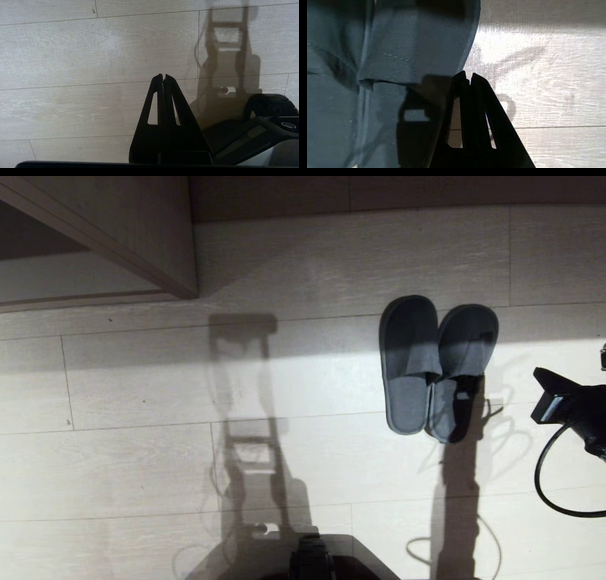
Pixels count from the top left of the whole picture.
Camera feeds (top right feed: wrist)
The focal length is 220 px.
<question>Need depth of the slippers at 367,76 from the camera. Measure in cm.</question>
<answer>18.7 cm</answer>
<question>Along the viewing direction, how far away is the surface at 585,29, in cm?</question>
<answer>26.2 cm</answer>
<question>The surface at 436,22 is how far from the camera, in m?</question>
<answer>0.204 m</answer>
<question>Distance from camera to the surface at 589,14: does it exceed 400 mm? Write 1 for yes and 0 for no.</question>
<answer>0</answer>
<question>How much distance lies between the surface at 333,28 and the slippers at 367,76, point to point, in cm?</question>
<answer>5.6 cm</answer>
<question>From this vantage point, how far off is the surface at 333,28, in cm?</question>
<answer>19.5 cm</answer>
